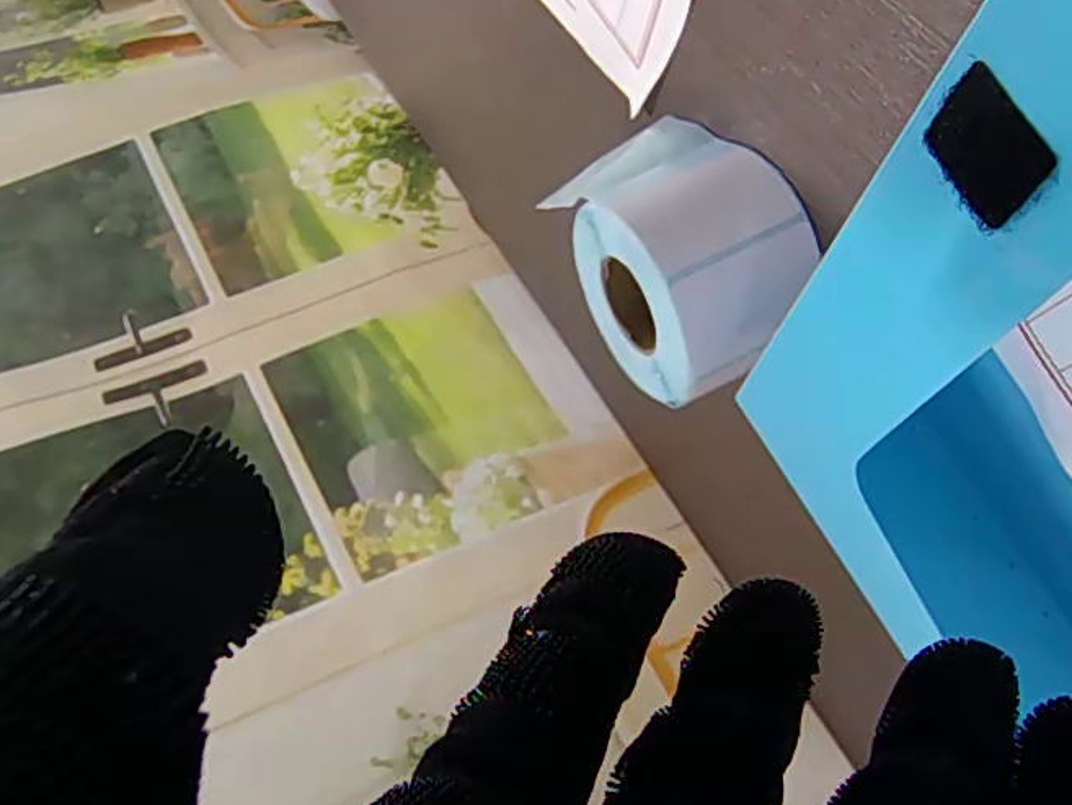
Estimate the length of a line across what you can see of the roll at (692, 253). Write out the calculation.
Actual span ≈ 9.5 cm
Edges: (590, 314), (795, 192)
Span in pixels = sqrt((795 - 590)^2 + (314 - 192)^2) = 239 px
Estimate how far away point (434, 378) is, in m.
0.638
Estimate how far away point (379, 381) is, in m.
0.634
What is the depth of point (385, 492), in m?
0.584
